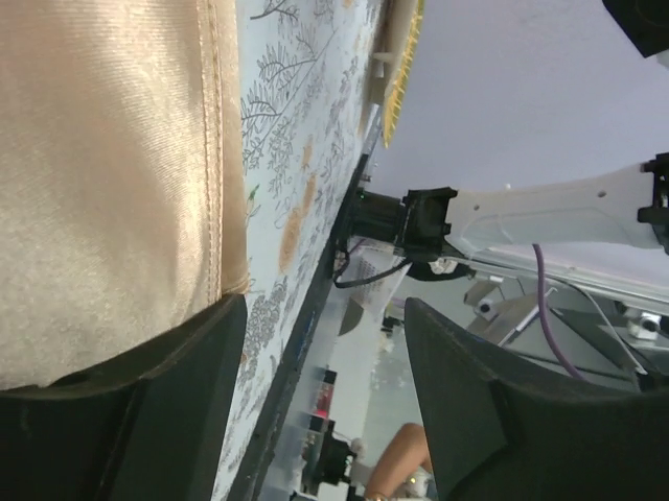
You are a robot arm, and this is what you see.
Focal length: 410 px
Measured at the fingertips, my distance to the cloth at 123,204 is 8.0 cm.
